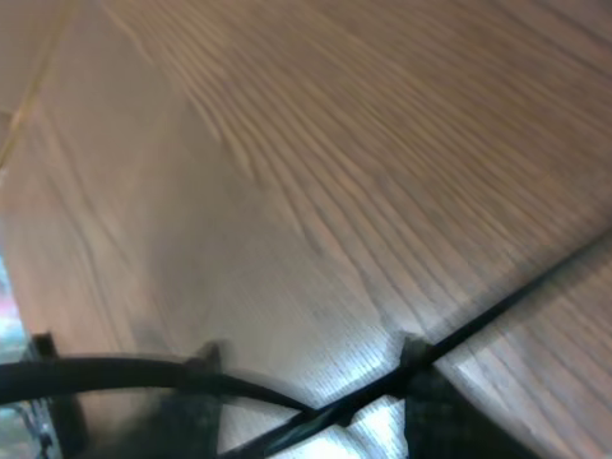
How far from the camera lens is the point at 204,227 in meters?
0.393

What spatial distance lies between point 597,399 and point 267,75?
0.324m

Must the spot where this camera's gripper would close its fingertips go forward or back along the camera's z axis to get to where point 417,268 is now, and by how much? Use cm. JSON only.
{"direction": "forward", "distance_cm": 17.3}

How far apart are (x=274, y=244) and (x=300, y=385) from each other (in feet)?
0.366

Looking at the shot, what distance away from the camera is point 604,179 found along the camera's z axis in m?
0.213

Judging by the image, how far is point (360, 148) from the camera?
0.301m

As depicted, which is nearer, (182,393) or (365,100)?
(182,393)

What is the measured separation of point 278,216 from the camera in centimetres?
34.1

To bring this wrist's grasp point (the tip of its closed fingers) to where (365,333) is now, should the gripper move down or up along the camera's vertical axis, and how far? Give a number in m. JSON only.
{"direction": "down", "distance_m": 0.037}

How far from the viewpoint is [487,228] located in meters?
0.245

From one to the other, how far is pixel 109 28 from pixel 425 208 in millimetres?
506

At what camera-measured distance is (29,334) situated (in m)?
0.602

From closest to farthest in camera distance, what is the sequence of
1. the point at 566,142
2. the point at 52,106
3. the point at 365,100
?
1. the point at 566,142
2. the point at 365,100
3. the point at 52,106

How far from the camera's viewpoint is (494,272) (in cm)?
24.1

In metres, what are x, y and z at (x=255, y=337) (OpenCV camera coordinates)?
(-0.042, 0.089, 0.343)

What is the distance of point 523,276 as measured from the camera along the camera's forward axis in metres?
0.231

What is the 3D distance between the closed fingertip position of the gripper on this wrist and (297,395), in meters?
0.237

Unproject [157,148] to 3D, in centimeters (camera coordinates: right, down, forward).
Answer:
(-16.3, -8.9, 45.2)

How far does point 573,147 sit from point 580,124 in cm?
1.3

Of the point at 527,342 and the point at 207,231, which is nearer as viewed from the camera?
the point at 527,342

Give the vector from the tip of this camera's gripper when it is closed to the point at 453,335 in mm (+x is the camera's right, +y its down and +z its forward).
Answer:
(90, 30, 156)

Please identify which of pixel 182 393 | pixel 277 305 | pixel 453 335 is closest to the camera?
pixel 182 393

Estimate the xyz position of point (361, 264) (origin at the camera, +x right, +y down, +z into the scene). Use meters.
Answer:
(0.039, 0.025, 0.292)

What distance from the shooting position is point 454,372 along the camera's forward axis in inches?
9.78

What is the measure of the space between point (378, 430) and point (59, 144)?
58.6 cm

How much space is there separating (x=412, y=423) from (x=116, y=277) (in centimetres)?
46.0

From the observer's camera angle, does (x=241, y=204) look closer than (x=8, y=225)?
Yes
